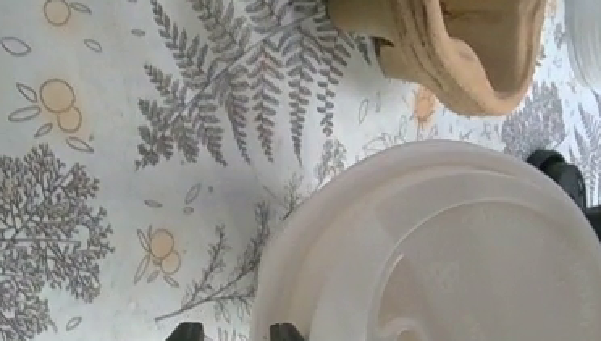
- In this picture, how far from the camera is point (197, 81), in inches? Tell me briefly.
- It's about 9.6 inches away.
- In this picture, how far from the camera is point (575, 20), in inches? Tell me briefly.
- It's about 20.3 inches away.
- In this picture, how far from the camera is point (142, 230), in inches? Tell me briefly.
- It's about 8.8 inches away.
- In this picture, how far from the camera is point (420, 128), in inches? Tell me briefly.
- It's about 14.3 inches away.
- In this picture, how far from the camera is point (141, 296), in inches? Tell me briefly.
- It's about 8.8 inches away.
